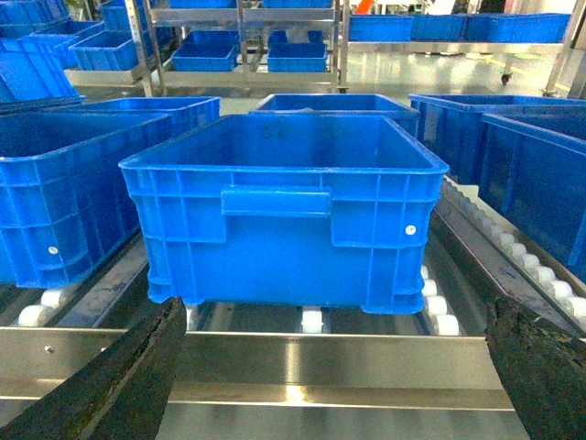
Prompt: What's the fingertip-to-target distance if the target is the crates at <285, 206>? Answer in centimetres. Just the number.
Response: 24.0

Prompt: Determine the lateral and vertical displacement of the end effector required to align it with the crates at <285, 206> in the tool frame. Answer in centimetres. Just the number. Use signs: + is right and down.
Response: [-2.4, 8.3]

